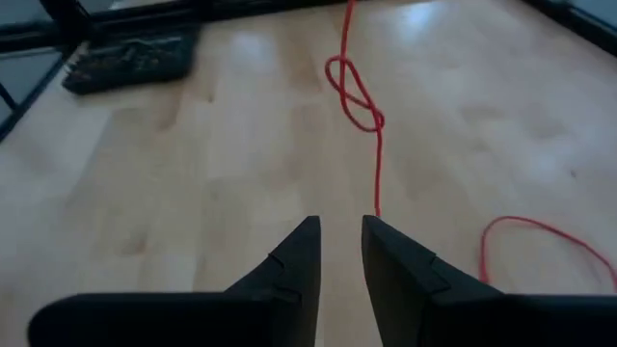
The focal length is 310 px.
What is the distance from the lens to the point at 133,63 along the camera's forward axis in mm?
415

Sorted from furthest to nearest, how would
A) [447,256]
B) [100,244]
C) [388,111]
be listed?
[388,111], [100,244], [447,256]

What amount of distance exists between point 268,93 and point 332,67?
0.091 meters

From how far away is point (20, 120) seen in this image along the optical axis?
1.250ft

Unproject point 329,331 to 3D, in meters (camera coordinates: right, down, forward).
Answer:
(0.011, 0.097, 0.193)

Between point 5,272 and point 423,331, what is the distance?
0.317 metres

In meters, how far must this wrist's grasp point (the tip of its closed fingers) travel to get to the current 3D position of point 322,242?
0.130

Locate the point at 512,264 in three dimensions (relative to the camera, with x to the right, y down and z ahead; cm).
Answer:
(13.7, 6.1, 21.1)

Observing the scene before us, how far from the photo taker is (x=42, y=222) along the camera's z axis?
0.884 feet

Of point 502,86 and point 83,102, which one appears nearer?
point 502,86

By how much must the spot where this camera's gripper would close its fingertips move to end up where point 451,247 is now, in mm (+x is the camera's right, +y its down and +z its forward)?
(90, 34, 114)

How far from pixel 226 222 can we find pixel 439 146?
0.202 metres

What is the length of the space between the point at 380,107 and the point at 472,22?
248mm

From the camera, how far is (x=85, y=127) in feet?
1.177

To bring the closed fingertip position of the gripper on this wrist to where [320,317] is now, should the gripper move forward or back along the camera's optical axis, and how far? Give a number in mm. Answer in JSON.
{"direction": "forward", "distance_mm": 90}

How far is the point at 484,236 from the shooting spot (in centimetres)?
22.7

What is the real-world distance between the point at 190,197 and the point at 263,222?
7.4cm

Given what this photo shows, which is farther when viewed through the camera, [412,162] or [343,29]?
[343,29]

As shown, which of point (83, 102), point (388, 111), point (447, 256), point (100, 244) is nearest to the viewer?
point (447, 256)

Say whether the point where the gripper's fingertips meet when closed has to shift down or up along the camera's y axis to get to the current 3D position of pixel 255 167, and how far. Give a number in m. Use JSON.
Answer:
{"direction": "up", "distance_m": 0.025}

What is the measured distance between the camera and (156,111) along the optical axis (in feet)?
1.211

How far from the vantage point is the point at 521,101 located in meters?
0.326

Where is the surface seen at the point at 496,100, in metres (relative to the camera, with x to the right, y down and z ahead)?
(0.196, -0.078, 0.329)

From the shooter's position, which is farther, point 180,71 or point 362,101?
point 180,71

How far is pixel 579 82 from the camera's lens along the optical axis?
33.9 cm

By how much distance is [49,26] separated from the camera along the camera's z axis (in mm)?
528

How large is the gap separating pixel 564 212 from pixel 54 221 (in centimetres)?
41.6
